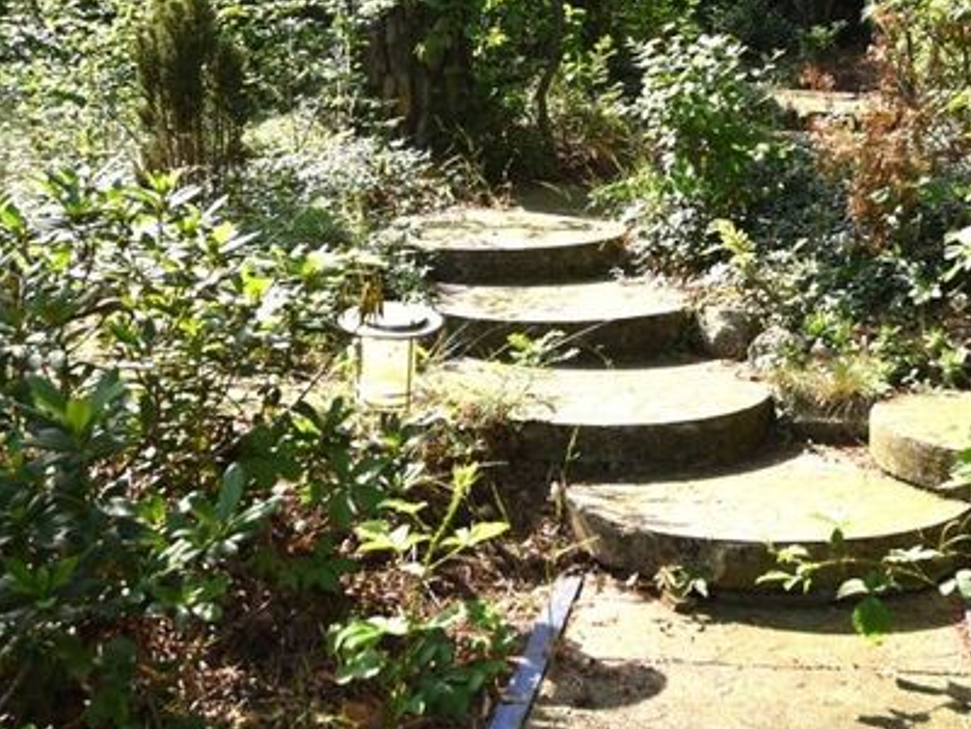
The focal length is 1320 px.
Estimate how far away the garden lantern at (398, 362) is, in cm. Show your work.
Opposite edges: (392, 301), (392, 410)
True span ≈ 25.9 cm
Span in pixels = 410 − 301 = 109 px
Distance from the camera = focal length × true span / span in pixels = 1320 × 25.9 / 109 = 313.7 cm
